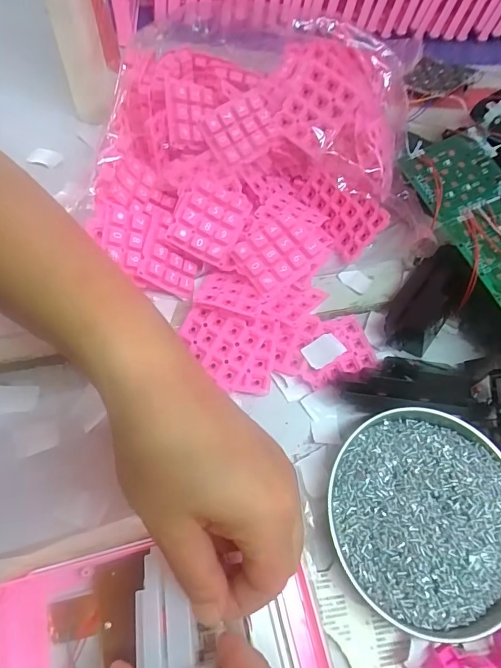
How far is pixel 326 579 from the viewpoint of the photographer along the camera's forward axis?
0.28 meters

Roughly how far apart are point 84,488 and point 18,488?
43mm

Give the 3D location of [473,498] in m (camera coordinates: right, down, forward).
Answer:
(0.146, 0.108, 0.284)

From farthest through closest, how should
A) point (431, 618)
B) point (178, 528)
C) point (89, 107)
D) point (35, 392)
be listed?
1. point (89, 107)
2. point (35, 392)
3. point (431, 618)
4. point (178, 528)

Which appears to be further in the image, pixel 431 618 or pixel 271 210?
pixel 271 210

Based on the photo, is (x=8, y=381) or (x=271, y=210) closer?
(x=8, y=381)

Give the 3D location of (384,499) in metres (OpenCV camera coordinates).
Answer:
(0.091, 0.112, 0.292)

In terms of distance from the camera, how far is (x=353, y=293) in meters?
0.37

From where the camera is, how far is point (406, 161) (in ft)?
1.22

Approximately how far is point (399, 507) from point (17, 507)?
9.91 inches

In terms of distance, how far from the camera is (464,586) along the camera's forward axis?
0.27m

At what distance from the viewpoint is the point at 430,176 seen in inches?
14.23

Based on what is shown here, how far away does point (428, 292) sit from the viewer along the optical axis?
341 mm

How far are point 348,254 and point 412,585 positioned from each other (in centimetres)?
24.9

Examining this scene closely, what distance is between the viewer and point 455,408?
31.6 cm

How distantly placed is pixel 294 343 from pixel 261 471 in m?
0.16

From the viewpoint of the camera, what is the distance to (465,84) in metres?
0.46

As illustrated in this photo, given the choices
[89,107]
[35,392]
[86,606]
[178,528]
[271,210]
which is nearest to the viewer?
[178,528]

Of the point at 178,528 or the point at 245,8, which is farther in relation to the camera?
the point at 245,8

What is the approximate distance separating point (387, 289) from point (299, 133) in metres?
0.15

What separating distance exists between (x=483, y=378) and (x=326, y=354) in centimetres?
12.3

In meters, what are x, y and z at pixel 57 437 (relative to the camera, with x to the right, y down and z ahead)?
(-0.135, 0.072, 0.302)

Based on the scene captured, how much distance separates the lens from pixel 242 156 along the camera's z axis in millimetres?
349
